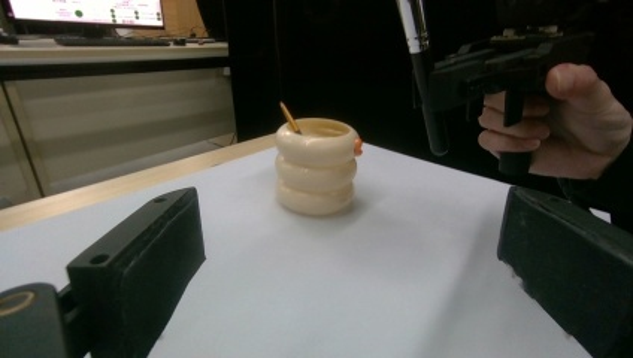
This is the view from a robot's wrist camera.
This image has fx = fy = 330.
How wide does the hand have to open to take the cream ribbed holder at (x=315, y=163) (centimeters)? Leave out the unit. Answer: 9.4
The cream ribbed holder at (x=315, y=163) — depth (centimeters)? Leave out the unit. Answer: 36.0
